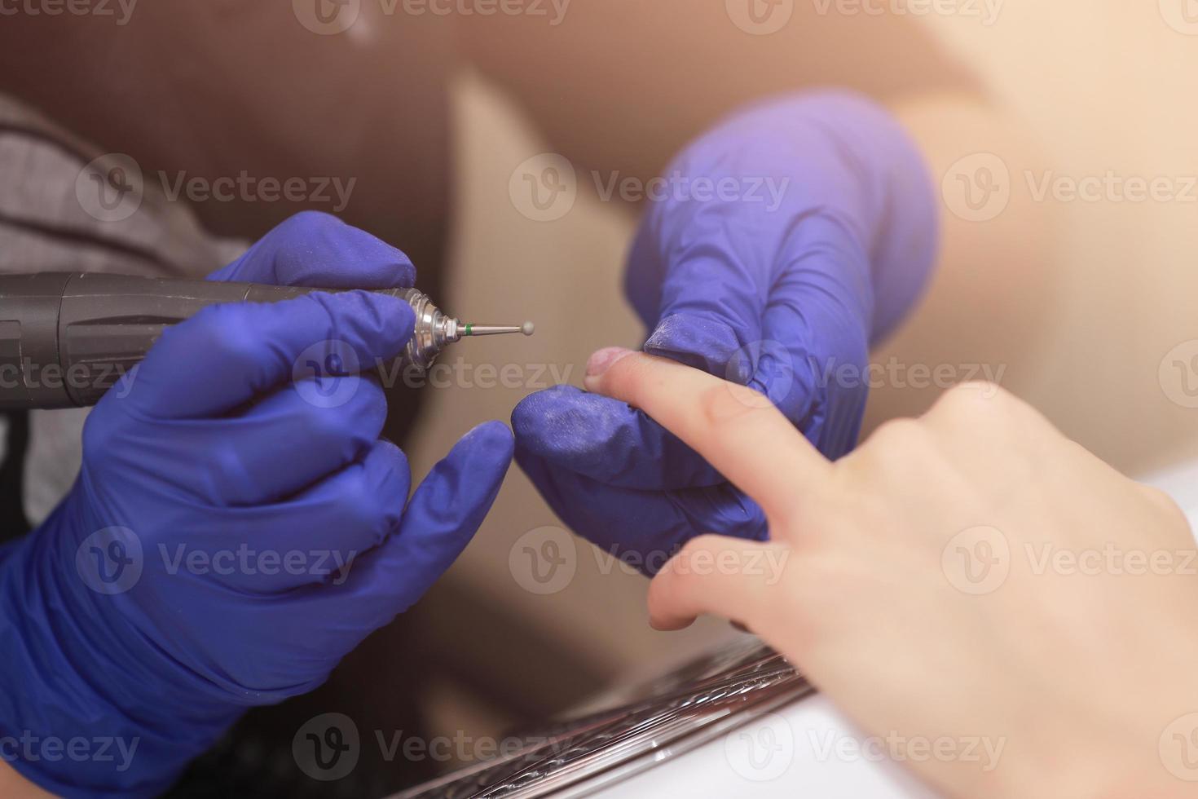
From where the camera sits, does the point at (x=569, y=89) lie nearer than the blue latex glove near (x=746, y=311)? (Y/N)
N

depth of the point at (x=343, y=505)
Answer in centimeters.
16.8

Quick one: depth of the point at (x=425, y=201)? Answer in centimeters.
28.0

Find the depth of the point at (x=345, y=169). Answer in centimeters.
27.0

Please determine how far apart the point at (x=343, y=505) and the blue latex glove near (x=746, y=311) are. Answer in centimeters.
11.7

